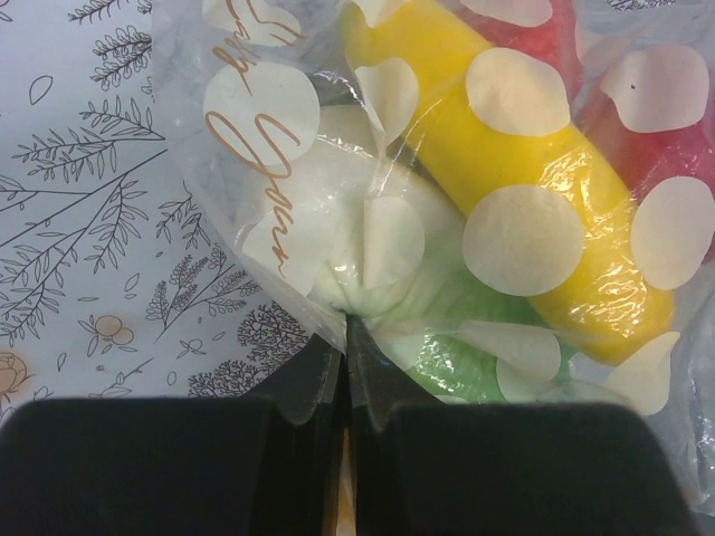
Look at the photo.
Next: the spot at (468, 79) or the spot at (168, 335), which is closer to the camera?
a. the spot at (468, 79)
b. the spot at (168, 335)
a.
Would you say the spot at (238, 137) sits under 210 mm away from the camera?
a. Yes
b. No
a.
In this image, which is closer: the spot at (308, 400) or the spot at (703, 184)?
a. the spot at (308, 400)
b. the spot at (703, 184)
a.
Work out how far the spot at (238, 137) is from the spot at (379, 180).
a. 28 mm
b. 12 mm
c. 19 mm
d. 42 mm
d.
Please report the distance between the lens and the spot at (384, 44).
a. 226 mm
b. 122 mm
b.
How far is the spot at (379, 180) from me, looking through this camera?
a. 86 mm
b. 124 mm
b.
